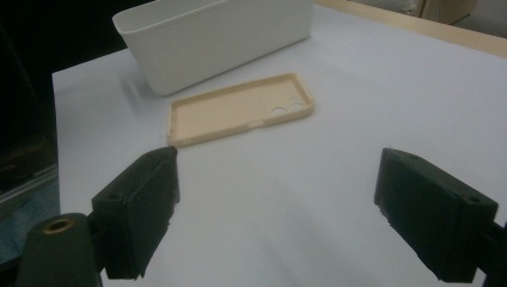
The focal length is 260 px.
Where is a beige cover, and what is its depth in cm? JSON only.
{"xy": [263, 103], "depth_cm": 31.2}
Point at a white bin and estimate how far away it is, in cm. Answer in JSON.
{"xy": [190, 38], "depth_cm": 32.0}
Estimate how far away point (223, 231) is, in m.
0.21
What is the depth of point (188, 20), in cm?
30.6
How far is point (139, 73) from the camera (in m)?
0.41
